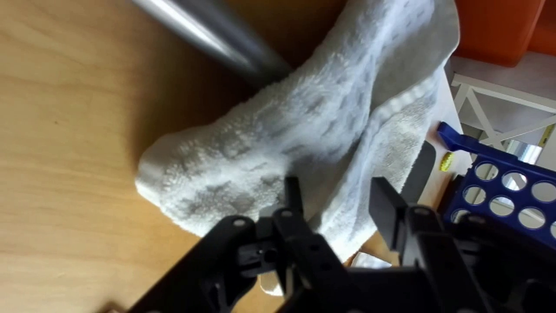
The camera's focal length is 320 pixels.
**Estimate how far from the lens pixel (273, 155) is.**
14.0 centimetres, roughly.

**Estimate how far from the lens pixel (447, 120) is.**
40.8 centimetres, roughly.

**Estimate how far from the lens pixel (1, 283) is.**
12.0 centimetres, roughly.

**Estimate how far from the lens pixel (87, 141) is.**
12.3 centimetres, roughly.

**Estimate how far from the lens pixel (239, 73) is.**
13.5 centimetres, roughly.

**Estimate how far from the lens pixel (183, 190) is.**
13.1 centimetres, roughly.

